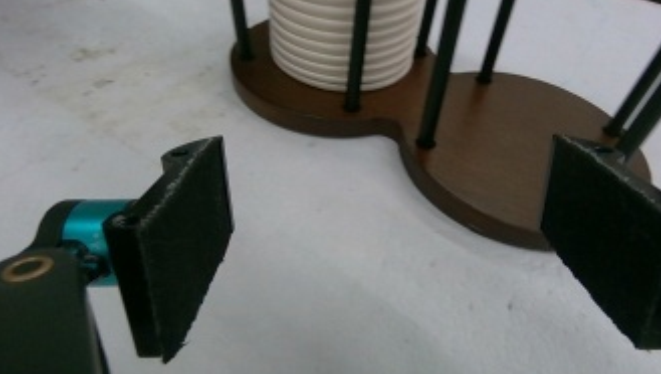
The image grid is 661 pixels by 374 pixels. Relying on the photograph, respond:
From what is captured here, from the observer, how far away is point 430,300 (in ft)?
0.47

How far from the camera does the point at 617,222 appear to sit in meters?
0.08

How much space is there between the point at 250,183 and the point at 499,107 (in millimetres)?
120

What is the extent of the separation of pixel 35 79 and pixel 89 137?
5.9cm

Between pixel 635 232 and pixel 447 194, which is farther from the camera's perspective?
pixel 447 194

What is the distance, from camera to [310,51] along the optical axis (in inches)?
7.54

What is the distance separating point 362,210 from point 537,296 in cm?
6.9

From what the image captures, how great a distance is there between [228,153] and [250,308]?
2.91 inches

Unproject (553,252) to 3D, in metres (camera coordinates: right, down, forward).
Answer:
(0.083, 0.024, 0.158)

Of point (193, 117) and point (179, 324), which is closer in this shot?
point (179, 324)

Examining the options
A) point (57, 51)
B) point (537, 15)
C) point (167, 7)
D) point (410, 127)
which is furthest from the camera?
point (537, 15)

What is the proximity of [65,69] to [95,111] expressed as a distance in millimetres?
43

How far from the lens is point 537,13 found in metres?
0.30

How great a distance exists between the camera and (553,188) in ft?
0.33

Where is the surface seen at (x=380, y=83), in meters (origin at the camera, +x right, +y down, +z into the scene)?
(0.024, -0.049, 0.205)

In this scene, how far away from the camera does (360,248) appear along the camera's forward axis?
15.6cm

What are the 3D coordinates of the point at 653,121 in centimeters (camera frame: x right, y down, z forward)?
(9.5, -1.9, 12.3)

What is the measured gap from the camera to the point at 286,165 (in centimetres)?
18.4

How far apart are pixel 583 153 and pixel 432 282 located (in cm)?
7.2

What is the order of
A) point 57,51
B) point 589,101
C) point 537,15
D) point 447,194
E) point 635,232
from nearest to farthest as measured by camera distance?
point 635,232, point 447,194, point 589,101, point 57,51, point 537,15

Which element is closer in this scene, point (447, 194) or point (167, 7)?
point (447, 194)

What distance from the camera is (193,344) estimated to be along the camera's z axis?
130 mm

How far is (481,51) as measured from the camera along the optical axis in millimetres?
262
